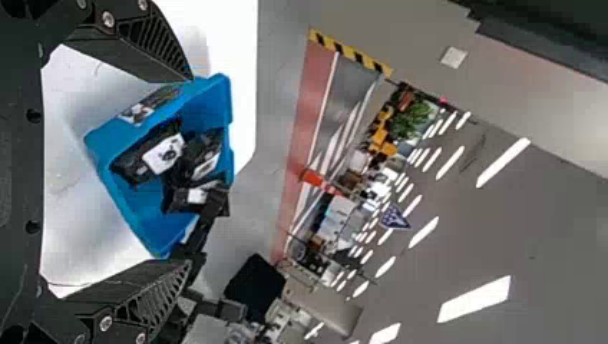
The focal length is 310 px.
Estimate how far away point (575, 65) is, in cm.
136.2
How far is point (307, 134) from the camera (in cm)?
436.3
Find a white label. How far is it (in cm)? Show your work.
Location: (161, 156)
Edges: (149, 166), (183, 141)
Size in pixels = sqrt((183 - 149)**2 + (166 - 141)**2) = 42 px
Actual size ~ 6.3 cm
Distance from the camera = focal length * actual size / size in pixels = 310 * 6.3 / 42 = 46.5 cm
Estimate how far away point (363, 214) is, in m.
9.18
